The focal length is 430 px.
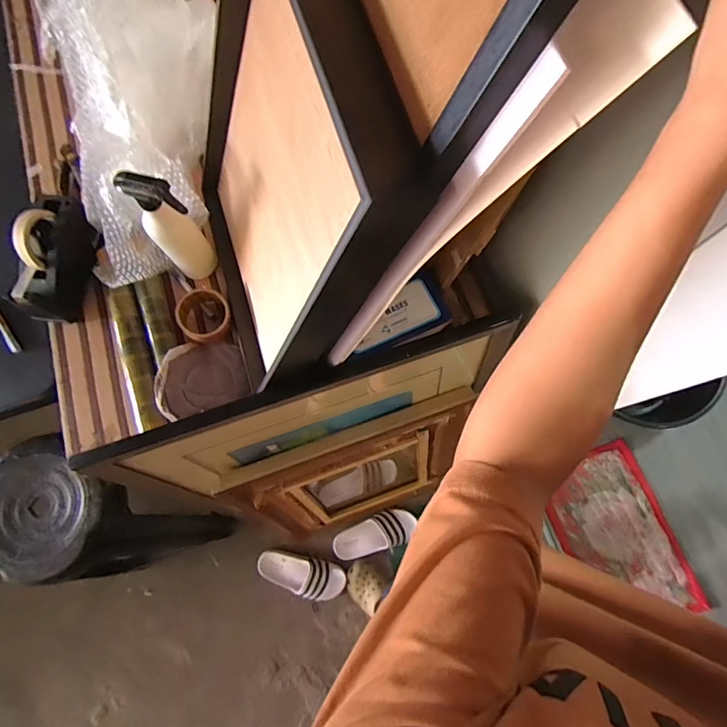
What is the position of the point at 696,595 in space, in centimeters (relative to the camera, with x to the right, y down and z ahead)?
(100.9, 70.3, 131.1)

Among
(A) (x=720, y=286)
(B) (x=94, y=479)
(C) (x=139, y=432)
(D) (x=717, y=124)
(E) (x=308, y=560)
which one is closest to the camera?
(D) (x=717, y=124)

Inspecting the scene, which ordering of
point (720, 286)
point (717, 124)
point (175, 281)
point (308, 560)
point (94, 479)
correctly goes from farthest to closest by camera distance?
point (308, 560) → point (94, 479) → point (175, 281) → point (720, 286) → point (717, 124)

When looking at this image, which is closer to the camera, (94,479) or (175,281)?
(175,281)

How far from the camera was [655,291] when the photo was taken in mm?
242

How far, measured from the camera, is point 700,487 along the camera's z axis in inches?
53.60

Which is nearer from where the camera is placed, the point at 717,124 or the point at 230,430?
the point at 717,124

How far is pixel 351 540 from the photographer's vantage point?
1.351m

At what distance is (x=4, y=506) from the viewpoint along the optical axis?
0.901 metres

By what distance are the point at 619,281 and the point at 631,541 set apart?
56.11 inches

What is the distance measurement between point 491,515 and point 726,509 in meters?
1.565

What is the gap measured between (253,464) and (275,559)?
62.4 cm

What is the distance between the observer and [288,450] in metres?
0.856

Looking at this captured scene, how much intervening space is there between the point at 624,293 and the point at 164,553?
157.8 centimetres

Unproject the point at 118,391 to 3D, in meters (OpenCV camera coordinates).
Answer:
(-0.417, 0.047, 0.736)

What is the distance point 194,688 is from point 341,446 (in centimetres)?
106.6

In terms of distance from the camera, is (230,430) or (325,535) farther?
(325,535)

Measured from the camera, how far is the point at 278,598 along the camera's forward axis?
1376 mm

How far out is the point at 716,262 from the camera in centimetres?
50.2

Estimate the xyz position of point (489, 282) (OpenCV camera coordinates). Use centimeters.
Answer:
(22.2, -14.2, 76.4)

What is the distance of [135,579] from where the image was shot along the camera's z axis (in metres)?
1.397

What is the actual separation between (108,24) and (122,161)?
0.779ft

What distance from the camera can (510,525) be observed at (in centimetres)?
25.0
